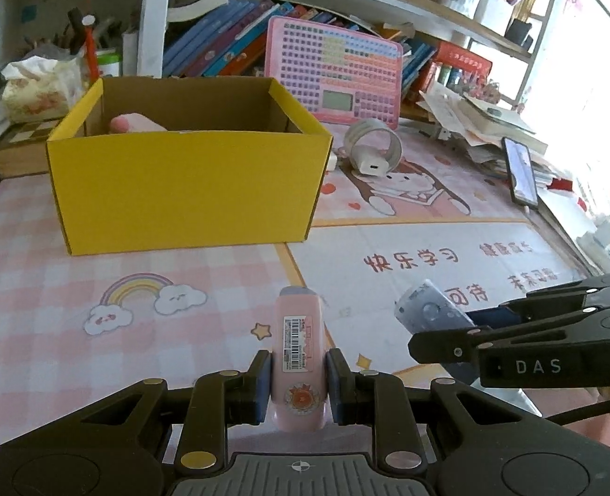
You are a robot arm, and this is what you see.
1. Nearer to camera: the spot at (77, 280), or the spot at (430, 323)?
the spot at (430, 323)
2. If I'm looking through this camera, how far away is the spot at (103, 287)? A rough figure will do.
26 cm
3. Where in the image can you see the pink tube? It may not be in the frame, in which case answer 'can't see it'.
(298, 348)
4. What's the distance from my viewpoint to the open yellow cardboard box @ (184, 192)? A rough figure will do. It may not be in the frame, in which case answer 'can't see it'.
28 cm
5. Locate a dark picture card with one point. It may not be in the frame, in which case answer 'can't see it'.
can't see it
